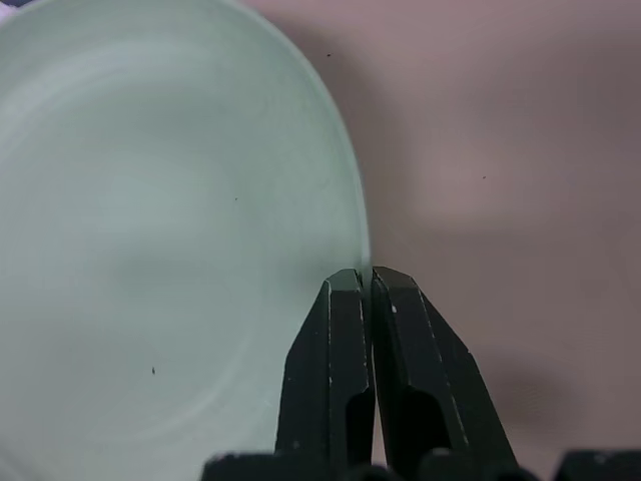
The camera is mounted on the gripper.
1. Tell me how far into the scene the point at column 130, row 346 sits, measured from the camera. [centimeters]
approximately 13.4 centimeters
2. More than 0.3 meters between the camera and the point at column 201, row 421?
no
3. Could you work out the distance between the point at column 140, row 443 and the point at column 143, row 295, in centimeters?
approximately 5.1 centimeters
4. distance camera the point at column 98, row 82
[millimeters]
approximately 144 millimeters
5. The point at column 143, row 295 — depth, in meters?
approximately 0.133 meters
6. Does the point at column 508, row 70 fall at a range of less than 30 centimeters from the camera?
yes
